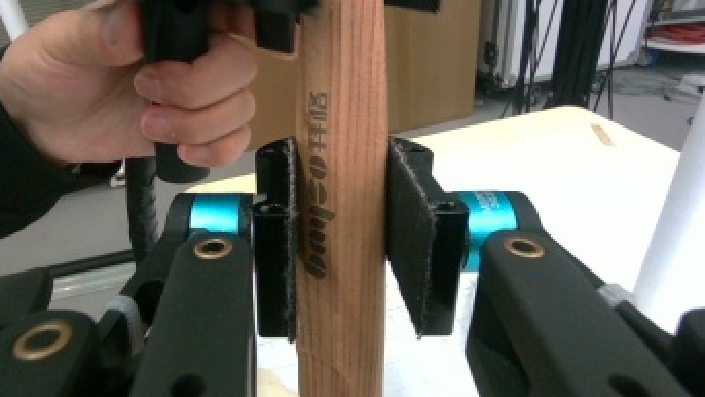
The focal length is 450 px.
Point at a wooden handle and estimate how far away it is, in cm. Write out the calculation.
Location: (342, 120)
Edge pixels: (301, 160), (385, 160)
Span in pixels = 385 − 301 = 84 px
Actual span ≈ 1.8 cm
Depth = focal length × actual span ÷ span in pixels = 450 × 1.8 ÷ 84 = 9.6 cm
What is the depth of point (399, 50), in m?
1.788
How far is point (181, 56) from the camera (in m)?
0.172
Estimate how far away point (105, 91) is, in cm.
19.4
